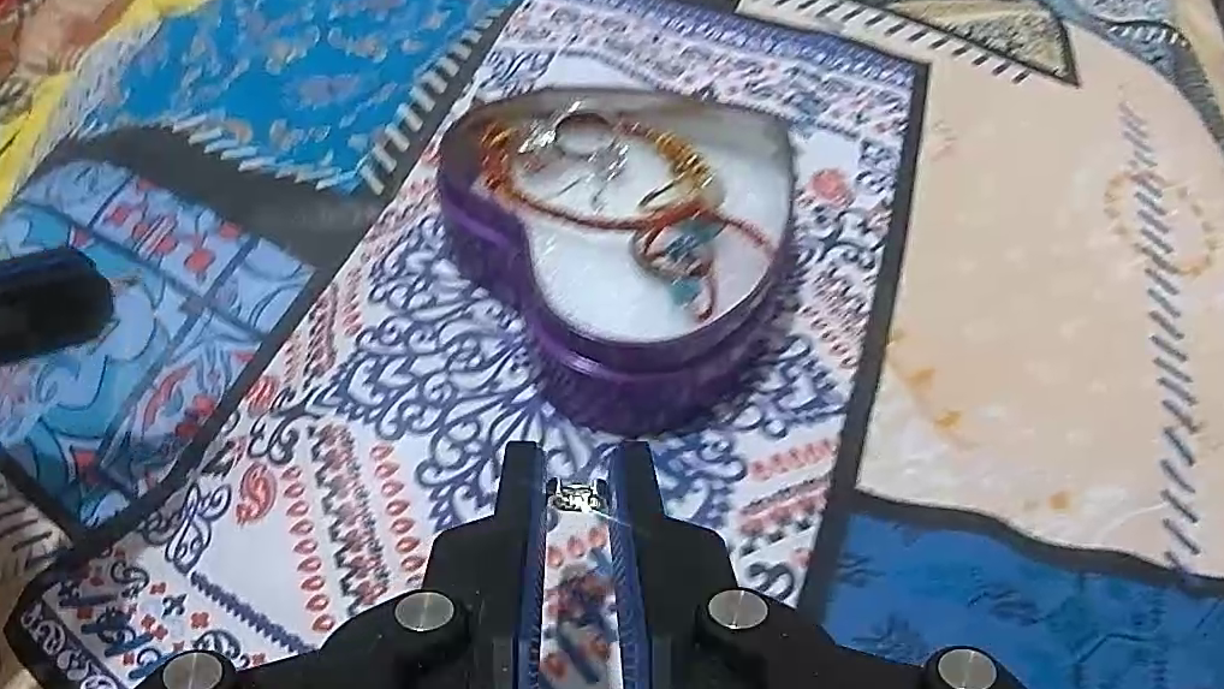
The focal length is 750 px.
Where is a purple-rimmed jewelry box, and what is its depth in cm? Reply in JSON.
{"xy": [623, 387], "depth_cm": 16.9}
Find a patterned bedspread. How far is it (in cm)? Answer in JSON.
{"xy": [1044, 414], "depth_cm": 17.6}
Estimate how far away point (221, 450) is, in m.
0.193
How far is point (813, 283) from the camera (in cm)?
21.3
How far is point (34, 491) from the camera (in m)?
0.180
